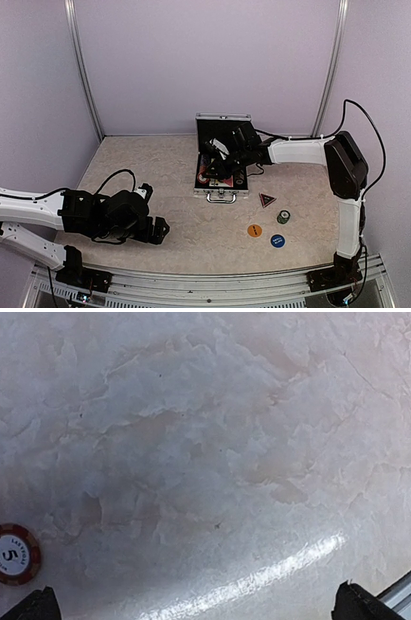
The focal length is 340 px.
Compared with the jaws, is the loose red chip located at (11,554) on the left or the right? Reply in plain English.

Compared with the jaws, the loose red chip located at (11,554) is off to the left.

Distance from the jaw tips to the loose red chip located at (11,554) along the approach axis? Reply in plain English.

Counting only the direction the gripper points, the loose red chip located at (11,554) is ahead of the jaw tips by 7.0 cm.

